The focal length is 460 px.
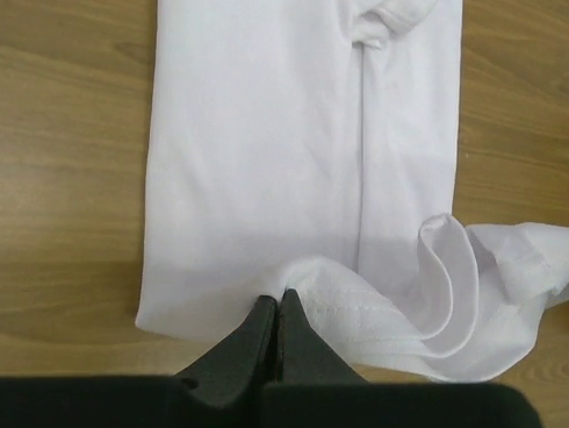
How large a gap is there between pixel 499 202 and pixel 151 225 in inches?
11.41

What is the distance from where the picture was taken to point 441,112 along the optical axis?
0.353 metres

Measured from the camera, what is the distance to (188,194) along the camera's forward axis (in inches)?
10.50

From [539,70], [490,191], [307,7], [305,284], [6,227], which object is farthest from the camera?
[539,70]

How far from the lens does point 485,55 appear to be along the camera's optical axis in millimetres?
378

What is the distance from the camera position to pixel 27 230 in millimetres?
231

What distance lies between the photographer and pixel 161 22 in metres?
0.262

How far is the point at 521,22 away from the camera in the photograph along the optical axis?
399 mm

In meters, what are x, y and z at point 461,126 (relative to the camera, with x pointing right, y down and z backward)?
(0.143, -0.070, -0.365)

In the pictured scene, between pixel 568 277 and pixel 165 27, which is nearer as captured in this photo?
pixel 568 277

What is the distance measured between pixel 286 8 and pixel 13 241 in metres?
0.209

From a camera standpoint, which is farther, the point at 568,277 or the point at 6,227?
the point at 6,227

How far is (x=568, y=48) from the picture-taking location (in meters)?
0.428

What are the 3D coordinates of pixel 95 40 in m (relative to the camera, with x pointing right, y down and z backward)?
(-0.099, -0.091, -0.248)

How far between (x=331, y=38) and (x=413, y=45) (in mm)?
78

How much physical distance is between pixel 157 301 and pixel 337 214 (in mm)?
129

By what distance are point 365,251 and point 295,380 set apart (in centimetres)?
24.2

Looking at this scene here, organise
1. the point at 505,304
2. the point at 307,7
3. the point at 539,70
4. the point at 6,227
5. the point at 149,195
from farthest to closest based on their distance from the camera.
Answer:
the point at 539,70, the point at 307,7, the point at 149,195, the point at 6,227, the point at 505,304

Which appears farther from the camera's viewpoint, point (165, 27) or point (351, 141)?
point (351, 141)

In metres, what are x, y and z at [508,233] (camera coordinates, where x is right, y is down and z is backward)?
(0.101, 0.009, -0.201)

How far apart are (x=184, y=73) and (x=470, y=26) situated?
0.801 feet

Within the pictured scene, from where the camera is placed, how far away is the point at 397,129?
33.4 centimetres

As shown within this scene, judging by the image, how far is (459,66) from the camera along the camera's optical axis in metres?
0.364
